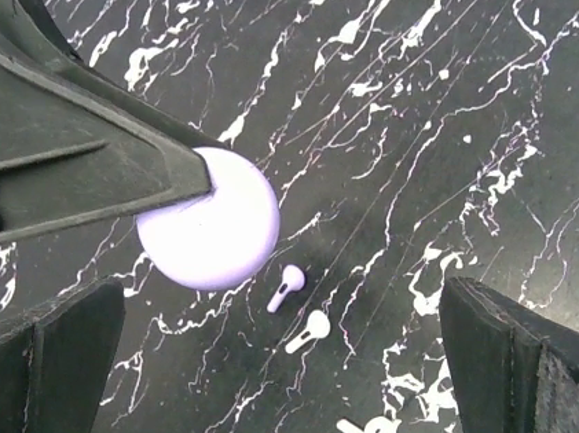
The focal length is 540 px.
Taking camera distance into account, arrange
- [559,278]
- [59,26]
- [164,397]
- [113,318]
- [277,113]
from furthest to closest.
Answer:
[59,26] → [277,113] → [164,397] → [559,278] → [113,318]

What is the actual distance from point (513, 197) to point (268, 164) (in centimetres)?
16.4

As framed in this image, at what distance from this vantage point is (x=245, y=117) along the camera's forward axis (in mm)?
400

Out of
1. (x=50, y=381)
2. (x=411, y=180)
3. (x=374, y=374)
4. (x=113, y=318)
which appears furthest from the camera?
(x=411, y=180)

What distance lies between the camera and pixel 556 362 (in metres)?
0.083

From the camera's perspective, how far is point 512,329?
10.0 centimetres

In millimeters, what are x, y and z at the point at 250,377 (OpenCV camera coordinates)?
(-24, 101, 339)

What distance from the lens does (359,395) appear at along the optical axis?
12.12 inches

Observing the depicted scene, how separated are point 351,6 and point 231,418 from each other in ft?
0.965

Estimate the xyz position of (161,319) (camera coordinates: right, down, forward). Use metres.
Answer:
(-0.089, 0.072, 0.380)

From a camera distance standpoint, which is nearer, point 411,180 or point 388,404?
point 388,404

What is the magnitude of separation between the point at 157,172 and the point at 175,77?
0.953 ft

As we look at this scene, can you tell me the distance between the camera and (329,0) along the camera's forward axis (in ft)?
1.313

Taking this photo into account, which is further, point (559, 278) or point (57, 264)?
point (57, 264)

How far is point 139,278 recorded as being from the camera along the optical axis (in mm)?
398

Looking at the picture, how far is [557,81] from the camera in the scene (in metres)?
0.312

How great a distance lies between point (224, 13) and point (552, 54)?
25.1 centimetres

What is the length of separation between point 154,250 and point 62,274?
0.928ft

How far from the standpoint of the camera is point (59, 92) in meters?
0.170

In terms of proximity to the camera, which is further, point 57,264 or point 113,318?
point 57,264

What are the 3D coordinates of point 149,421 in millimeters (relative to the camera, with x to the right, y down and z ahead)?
(-93, 136, 360)

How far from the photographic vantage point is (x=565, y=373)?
0.079 metres

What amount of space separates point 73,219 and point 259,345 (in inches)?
7.60
